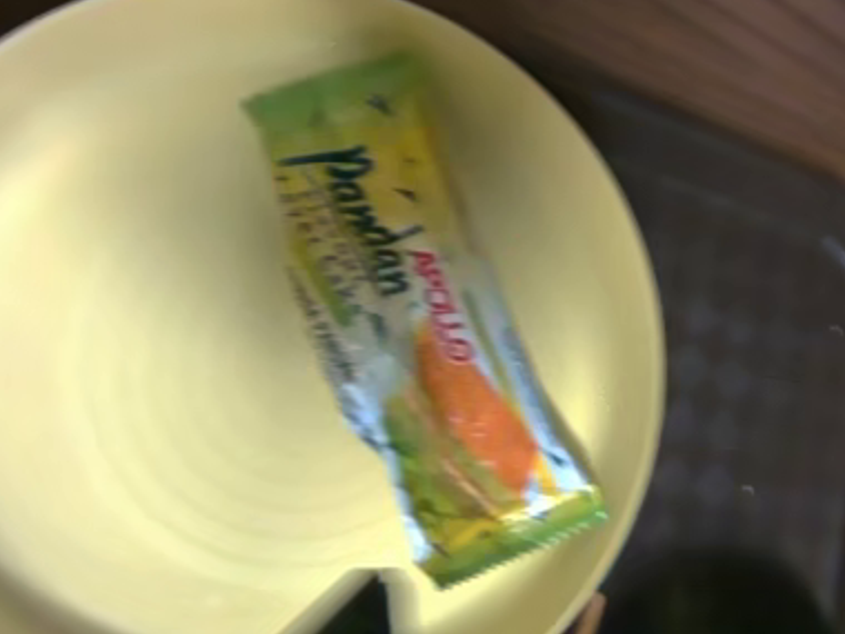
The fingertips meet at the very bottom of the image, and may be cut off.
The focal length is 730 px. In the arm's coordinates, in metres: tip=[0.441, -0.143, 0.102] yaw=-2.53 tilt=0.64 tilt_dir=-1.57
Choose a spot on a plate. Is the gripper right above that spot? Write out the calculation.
Plate: at (107, 483)
Spot straight below the gripper: (365, 498)
Offset right in the image ≈ -0.060 m
Offset up in the image ≈ 0.005 m
Image right, in the arm's axes = (cos(yaw), sin(yaw)) = (cos(-2.53), sin(-2.53)) = (-0.819, -0.574)
Image up, in the arm's axes = (-sin(yaw), cos(yaw)) = (0.574, -0.819)
Move = offset right · image right + offset up · image up = -0.060 · (-0.819, -0.574) + 0.005 · (0.574, -0.819) = (0.052, 0.030) m
New position = tip + move = (0.441, -0.143) + (0.052, 0.030) = (0.493, -0.113) m
Distance to move = √(0.052² + 0.030²) = 0.060 m
Lined up (within 0.02 m)? 0.060 ≥ 0.02, so no
